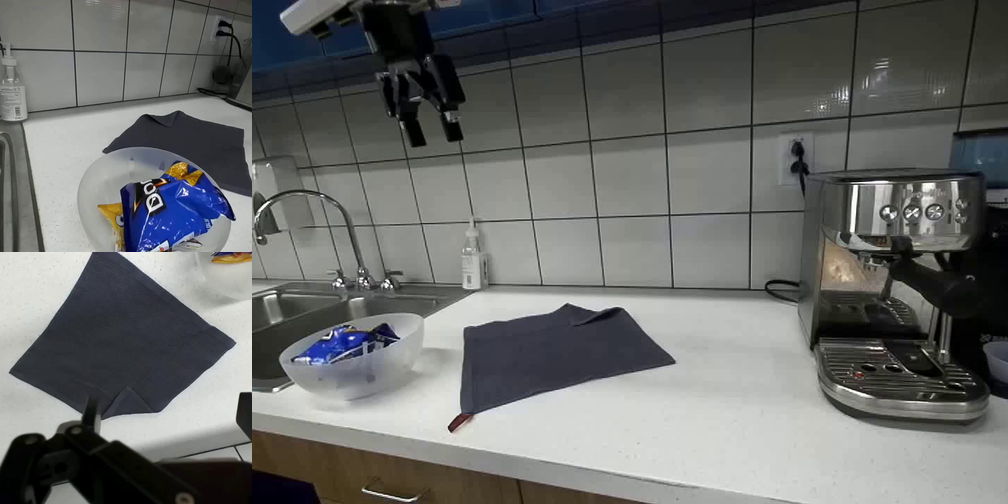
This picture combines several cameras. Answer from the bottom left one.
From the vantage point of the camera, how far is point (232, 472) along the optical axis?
0.089 m

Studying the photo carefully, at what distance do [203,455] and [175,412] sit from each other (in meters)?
0.169

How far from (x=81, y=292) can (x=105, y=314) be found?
2.47 inches

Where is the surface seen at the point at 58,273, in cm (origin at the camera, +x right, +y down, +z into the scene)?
(-12.7, -19.8, 47.7)

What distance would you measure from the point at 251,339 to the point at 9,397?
0.571 metres

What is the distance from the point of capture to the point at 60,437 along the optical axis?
0.378ft

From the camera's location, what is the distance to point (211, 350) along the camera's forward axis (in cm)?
56.6

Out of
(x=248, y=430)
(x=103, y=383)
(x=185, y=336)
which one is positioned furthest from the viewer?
(x=103, y=383)

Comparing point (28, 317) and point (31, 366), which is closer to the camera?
point (28, 317)

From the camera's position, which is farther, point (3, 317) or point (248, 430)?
point (3, 317)

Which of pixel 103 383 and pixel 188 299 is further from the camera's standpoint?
pixel 103 383

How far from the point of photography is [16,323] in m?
0.522

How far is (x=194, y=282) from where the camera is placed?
49.6cm

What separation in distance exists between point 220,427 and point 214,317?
0.300 metres

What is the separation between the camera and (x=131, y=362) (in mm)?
575

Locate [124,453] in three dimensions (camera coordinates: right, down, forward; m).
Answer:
(-0.001, 0.027, 0.092)

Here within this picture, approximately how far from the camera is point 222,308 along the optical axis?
1.716ft

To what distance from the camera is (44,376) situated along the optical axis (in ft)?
1.910

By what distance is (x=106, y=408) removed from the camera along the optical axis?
0.634m

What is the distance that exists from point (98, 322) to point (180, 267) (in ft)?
0.621

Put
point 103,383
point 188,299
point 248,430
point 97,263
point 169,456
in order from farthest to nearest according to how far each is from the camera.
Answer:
point 169,456
point 103,383
point 188,299
point 97,263
point 248,430

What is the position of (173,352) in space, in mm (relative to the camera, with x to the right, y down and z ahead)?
(104, -57, 564)

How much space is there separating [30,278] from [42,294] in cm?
3.5
